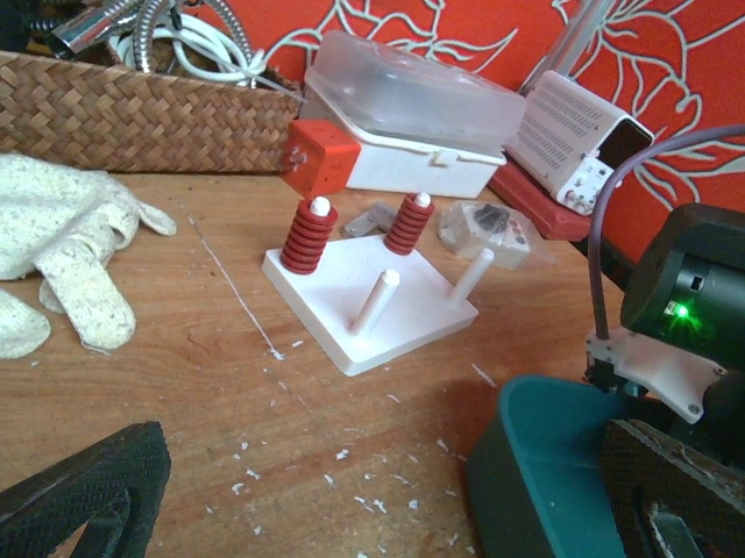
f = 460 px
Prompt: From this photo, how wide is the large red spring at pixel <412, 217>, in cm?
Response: 2.6 cm

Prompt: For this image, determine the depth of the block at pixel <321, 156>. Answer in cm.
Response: 44.0 cm

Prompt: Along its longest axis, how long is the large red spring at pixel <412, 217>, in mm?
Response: 61 mm

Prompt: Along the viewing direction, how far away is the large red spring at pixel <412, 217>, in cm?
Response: 41.0 cm

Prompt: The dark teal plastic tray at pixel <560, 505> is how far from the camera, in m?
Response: 0.299 m

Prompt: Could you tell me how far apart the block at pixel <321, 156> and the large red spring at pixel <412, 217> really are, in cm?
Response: 11.1 cm

